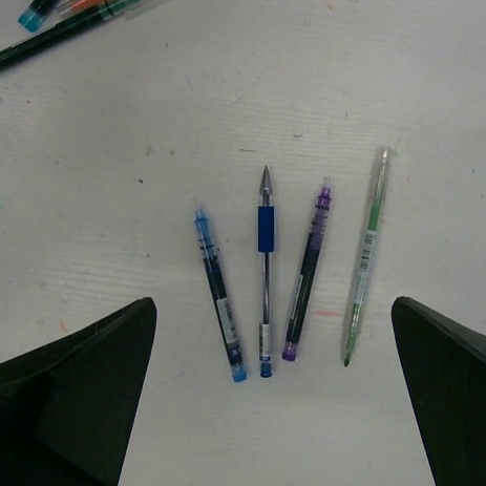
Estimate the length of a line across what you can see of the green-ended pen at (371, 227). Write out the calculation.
Physical span ≈ 14.4 cm
Endpoints: (346, 366), (386, 149)
Span in the image = √((386 − 346)² + (366 − 149)²) = 221 px
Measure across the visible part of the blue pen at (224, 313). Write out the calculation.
Physical span ≈ 11.9 cm
Endpoints: (197, 205), (241, 381)
Span in the image = √((241 − 197)² + (381 − 205)²) = 181 px
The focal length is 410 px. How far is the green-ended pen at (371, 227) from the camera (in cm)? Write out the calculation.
Depth = focal length × physical span ÷ span in the image = 410 × 14.4 ÷ 221 = 26.7 cm
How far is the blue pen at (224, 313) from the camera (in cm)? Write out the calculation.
Depth = focal length × physical span ÷ span in the image = 410 × 11.9 ÷ 181 = 27.0 cm
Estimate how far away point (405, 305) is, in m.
0.14
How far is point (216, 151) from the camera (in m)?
0.26
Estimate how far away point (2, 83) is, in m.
0.25
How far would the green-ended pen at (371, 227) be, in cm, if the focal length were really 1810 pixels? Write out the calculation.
Depth = focal length × physical span ÷ span in the image = 1810 × 14.4 ÷ 221 = 117.9 cm
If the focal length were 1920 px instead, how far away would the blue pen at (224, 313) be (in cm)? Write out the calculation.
Depth = focal length × physical span ÷ span in the image = 1920 × 11.9 ÷ 181 = 126.2 cm
